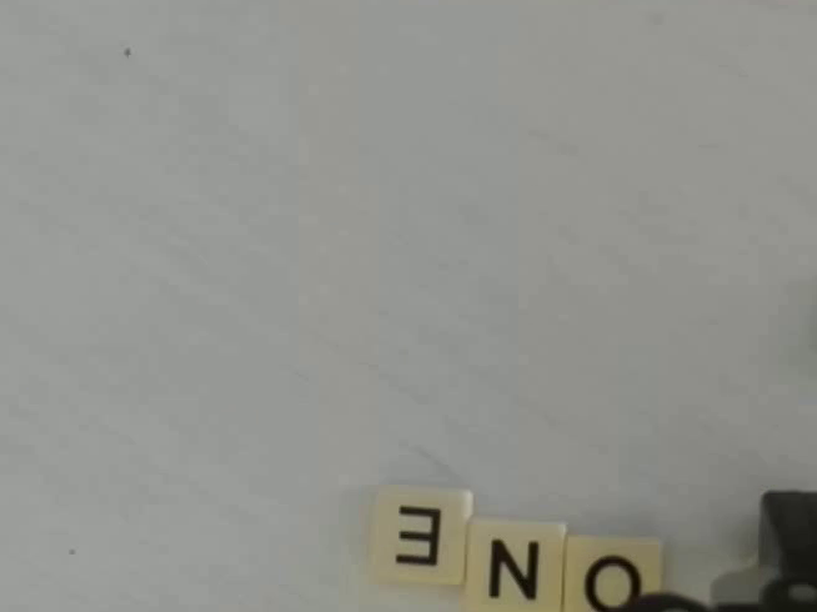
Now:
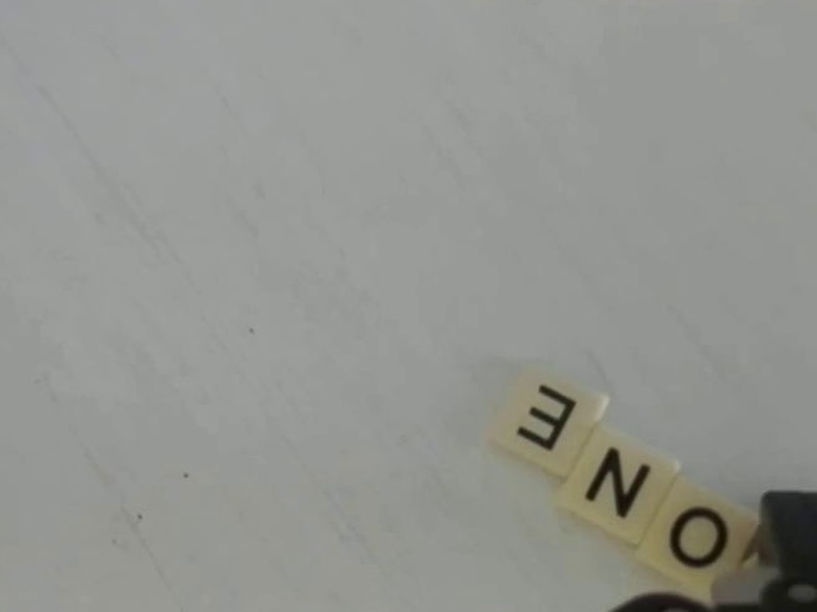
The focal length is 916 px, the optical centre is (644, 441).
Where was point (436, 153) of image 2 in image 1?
[181, 304]
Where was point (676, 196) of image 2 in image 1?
[441, 262]
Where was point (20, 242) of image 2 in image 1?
out of view
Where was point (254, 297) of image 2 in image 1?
[59, 519]
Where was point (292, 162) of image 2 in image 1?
[37, 367]
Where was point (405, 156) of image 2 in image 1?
[151, 319]
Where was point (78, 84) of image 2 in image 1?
out of view
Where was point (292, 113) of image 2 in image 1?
[14, 316]
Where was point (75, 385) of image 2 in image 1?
out of view
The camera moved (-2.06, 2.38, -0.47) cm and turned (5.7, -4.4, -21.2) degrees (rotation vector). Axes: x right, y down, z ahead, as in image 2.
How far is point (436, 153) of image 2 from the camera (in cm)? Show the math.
Match in image 1: (181, 304)
Lens distortion: small
Corrected for the turn = (181, 304) rotated by (-5.7, 4.4, 21.2) degrees = (332, 260)
Shift in y = 260 − 153 = 107 px
Pixels from centre = 260 − 441 = -181 px
Depth = (focal length × move down − pixels from centre × move ahead) / shift = (916 × 2.38 − (-181) × (-0.47)) / 107 = (2180.08 − 85.07) / 107 = 2095.01 / 107 = 19.6 cm
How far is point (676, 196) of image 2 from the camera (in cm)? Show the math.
Match in image 1: (441, 262)
Lens distortion: small
Corrected for the turn = (441, 262) rotated by (-5.7, 4.4, 21.2) degrees = (574, 308)
Shift in y = 308 − 196 = 112 px
Pixels from centre = 308 − 441 = -133 px
Depth = (focal length × move down − pixels from centre × move ahead) / shift = (916 × 2.38 − (-133) × (-0.47)) / 112 = (2180.08 − 62.51) / 112 = 2117.57 / 112 = 18.9 cm
